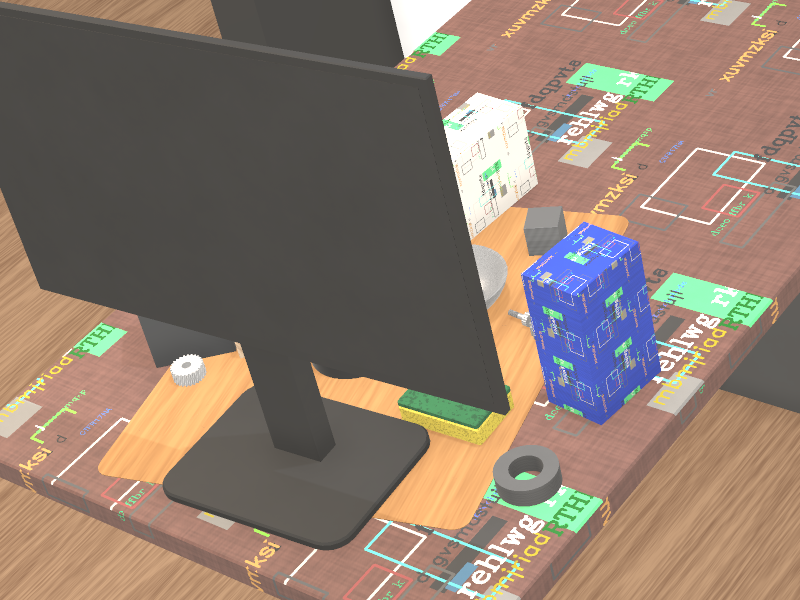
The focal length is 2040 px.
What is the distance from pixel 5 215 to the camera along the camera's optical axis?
400.3 cm

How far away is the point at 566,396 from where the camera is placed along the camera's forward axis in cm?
189.3

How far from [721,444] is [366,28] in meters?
0.945

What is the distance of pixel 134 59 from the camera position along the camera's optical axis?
65.70 inches

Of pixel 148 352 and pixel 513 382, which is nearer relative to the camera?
pixel 513 382

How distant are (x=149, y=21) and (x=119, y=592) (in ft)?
5.851

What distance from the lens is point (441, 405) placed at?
75.05 inches

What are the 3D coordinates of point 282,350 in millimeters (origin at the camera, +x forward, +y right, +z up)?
(1809, -104, -45)

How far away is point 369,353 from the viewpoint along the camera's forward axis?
1738 millimetres

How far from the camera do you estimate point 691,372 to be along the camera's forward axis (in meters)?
1.911

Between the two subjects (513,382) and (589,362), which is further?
(513,382)

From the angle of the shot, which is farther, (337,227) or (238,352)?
(238,352)

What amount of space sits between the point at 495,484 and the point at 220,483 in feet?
0.872

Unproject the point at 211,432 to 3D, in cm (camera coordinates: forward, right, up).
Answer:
(197.3, -18.2, -12.8)

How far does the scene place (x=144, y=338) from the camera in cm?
213.6

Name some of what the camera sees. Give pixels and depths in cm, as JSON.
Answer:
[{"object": "box", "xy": [592, 322], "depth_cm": 181.8}]

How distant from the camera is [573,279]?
1.805 meters

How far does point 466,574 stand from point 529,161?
0.574 m
